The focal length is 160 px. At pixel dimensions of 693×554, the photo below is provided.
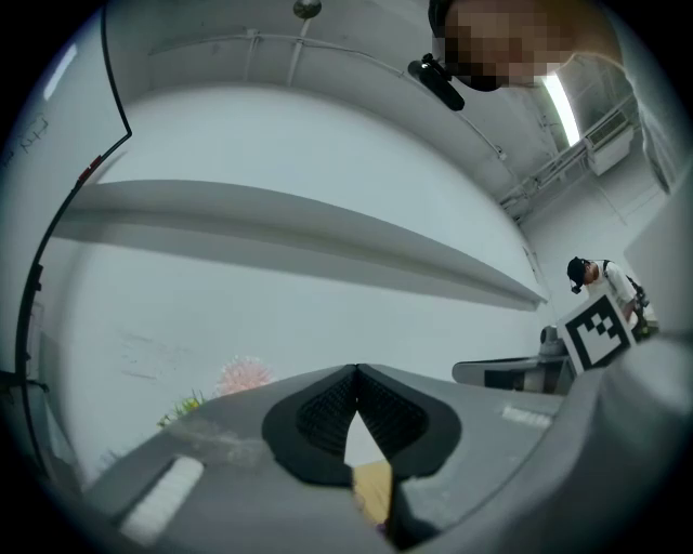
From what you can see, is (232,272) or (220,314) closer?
(220,314)

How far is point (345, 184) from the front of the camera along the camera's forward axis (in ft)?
1.54

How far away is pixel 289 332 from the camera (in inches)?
15.84

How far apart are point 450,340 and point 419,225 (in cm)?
48.9

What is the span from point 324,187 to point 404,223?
0.898 ft

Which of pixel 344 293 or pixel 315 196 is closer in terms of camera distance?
pixel 315 196

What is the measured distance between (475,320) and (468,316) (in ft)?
0.25

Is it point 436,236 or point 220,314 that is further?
point 436,236

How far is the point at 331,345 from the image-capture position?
43.1cm

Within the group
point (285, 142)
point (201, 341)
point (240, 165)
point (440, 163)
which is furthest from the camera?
point (440, 163)

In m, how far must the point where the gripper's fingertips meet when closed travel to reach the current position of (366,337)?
0.39

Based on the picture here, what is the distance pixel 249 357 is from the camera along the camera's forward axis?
340 millimetres

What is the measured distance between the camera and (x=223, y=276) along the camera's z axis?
0.38 m

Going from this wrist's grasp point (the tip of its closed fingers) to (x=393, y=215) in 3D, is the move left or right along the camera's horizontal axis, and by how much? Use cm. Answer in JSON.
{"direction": "right", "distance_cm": 13.5}

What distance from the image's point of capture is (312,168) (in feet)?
1.47

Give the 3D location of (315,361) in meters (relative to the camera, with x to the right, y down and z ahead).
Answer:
(-0.088, 0.220, 0.399)

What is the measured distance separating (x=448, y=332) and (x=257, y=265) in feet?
2.48

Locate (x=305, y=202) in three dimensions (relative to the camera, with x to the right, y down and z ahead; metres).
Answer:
(-0.114, -0.201, 0.403)

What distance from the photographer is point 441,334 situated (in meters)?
0.59

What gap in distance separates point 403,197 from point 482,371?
61.1cm

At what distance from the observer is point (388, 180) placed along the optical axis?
58.8 centimetres

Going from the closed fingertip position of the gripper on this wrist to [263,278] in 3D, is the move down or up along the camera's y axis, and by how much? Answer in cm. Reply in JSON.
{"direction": "up", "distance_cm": 5.3}

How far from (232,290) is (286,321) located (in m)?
0.17

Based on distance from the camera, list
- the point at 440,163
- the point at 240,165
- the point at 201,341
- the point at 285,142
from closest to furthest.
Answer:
the point at 201,341 → the point at 240,165 → the point at 285,142 → the point at 440,163

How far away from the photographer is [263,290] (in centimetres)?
41.5

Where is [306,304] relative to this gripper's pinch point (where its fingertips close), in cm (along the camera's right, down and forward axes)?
(-12.6, 2.0, 33.8)

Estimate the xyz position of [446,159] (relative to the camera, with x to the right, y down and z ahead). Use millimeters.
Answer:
(1009, -1235, 1320)
